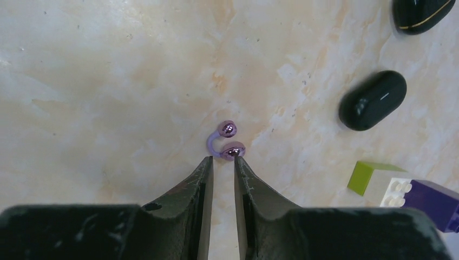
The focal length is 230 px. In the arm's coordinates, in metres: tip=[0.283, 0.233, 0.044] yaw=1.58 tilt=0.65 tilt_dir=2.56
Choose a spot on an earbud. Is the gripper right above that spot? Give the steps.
Earbud: pixel (227, 129)
Spot straight below the gripper: (208, 146)
Error right in the picture ≈ 0.014 m
Error up in the picture ≈ 0.012 m
Picture right, in the arm's axes = (cos(yaw), sin(yaw)) = (cos(1.58), sin(1.58)) = (-0.009, 1.000)
Picture up, in the arm's axes = (-sin(yaw), cos(yaw)) = (-1.000, -0.009)
Move = error right × picture right + error up × picture up = 0.014 × (-0.009, 1.000) + 0.012 × (-1.000, -0.009) = (-0.012, 0.014) m
New position = tip + move = (0.283, 0.233) + (-0.012, 0.014) = (0.271, 0.247) m
Distance to move = √((-0.012)² + 0.014²) = 0.018 m
Lined up (within 0.02 m)? 0.018 < 0.02, so yes
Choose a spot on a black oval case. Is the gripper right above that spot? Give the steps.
Black oval case: pixel (368, 103)
Spot straight below the gripper: (208, 146)
Error right in the picture ≈ 0.133 m
Error up in the picture ≈ 0.028 m
Picture right, in the arm's axes = (cos(yaw), sin(yaw)) = (cos(1.58), sin(1.58)) = (-0.009, 1.000)
Picture up, in the arm's axes = (-sin(yaw), cos(yaw)) = (-1.000, -0.009)
Move = error right × picture right + error up × picture up = 0.133 × (-0.009, 1.000) + 0.028 × (-1.000, -0.009) = (-0.029, 0.133) m
New position = tip + move = (0.283, 0.233) + (-0.029, 0.133) = (0.254, 0.366) m
Distance to move = √((-0.029)² + 0.133²) = 0.136 m
Lined up (within 0.02 m)? 0.136 ≥ 0.02, so no
